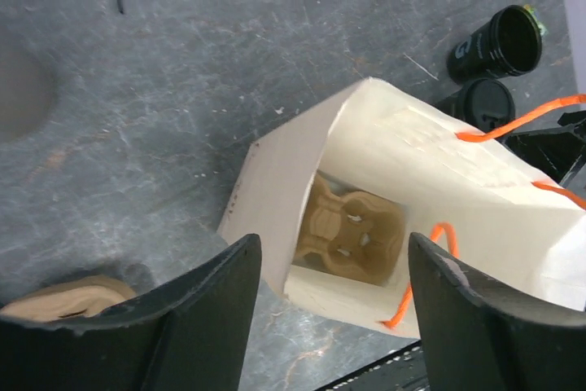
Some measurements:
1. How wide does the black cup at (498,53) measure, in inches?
Approx. 3.1 in.
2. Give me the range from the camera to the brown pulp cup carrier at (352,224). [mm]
Approx. 454 mm.
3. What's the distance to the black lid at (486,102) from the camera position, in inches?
Approx. 17.2 in.
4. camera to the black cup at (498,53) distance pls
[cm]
Approx. 44.2 cm.
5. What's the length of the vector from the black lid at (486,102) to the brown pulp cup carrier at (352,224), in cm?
Approx. 22.6 cm.
